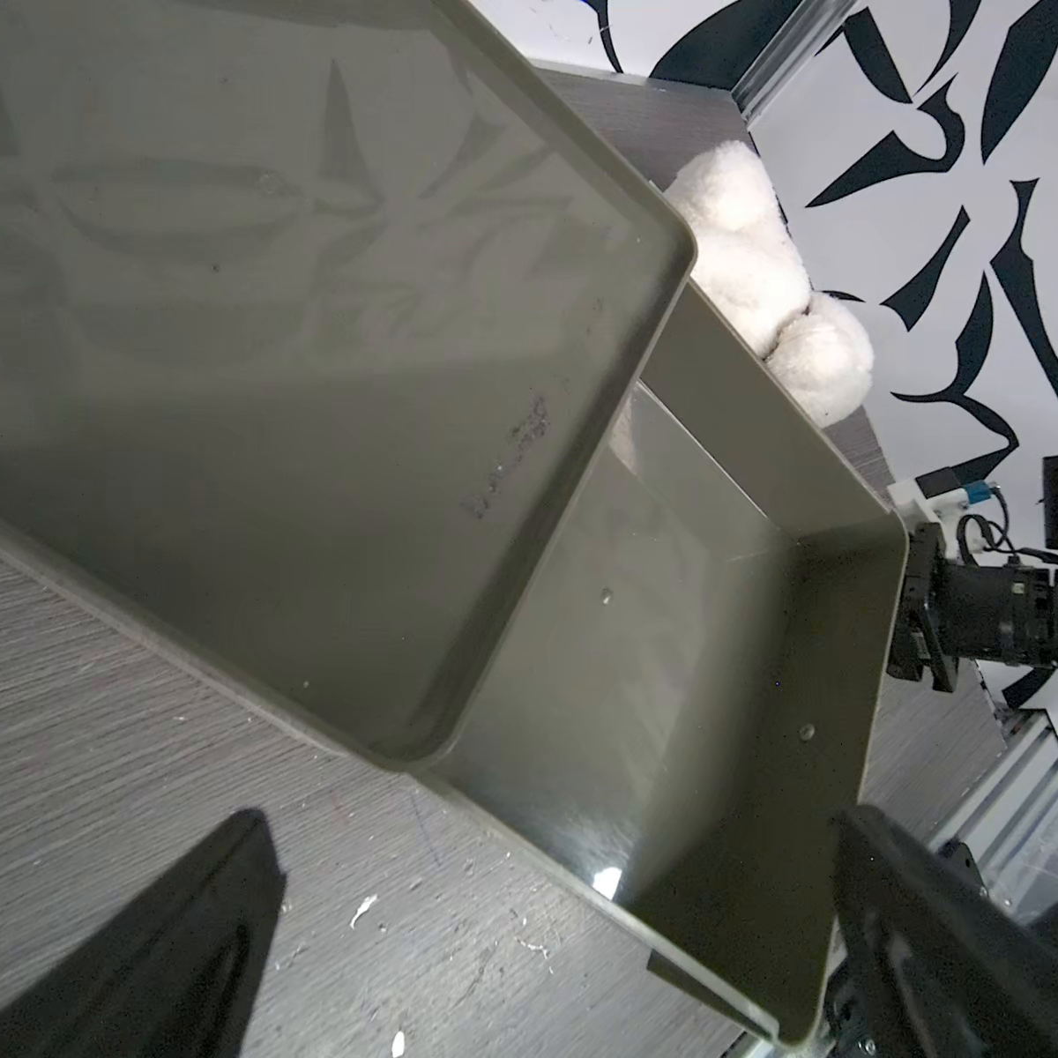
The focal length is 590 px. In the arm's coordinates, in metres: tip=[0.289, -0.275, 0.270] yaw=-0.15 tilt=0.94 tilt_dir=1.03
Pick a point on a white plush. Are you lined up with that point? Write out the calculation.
White plush: at (749, 270)
Spot straight below the gripper: (320, 784)
Offset right in the image: about 0.231 m
Offset up in the image: about 0.309 m
Image right, in the arm's axes = (cos(yaw), sin(yaw)) = (cos(-0.15), sin(-0.15)) = (0.989, -0.149)
Image up, in the arm's axes = (-sin(yaw), cos(yaw)) = (0.149, 0.989)
Move = offset right * image right + offset up * image up = 0.231 * (0.989, -0.149) + 0.309 * (0.149, 0.989) = (0.274, 0.271) m
Goal = tip + move = (0.289, -0.275) + (0.274, 0.271) = (0.563, -0.004) m
Distance to move = sqrt(0.274^2 + 0.271^2) = 0.385 m
Lined up (within 0.02 m)? 0.385 >= 0.02, so no
